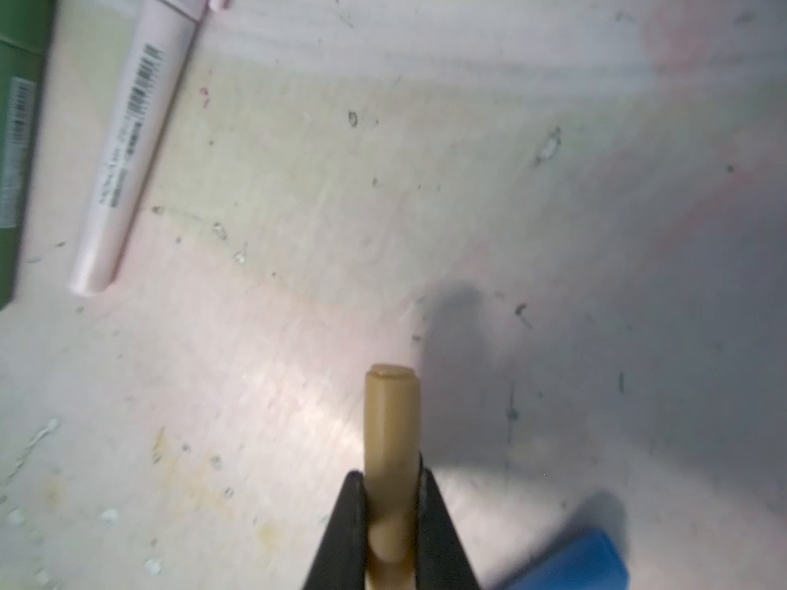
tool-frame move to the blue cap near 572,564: right by 48 mm / down by 14 mm / back by 10 mm
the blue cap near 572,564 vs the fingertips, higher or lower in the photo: lower
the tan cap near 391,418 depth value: 75 mm
